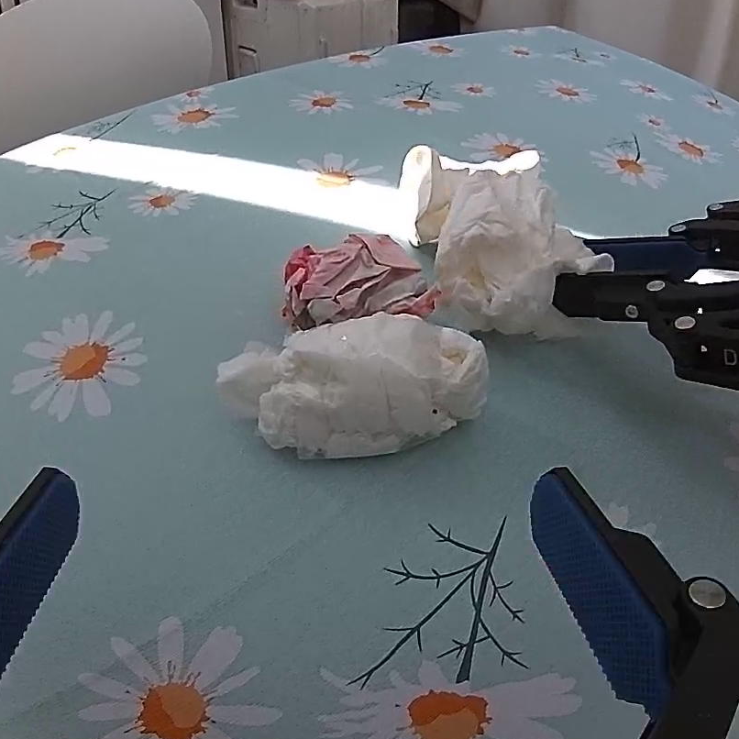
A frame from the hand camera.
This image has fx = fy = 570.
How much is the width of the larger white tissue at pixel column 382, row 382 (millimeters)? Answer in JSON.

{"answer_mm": 44}

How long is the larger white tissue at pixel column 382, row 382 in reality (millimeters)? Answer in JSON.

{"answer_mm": 82}

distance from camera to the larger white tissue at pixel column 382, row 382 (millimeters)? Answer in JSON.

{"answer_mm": 168}

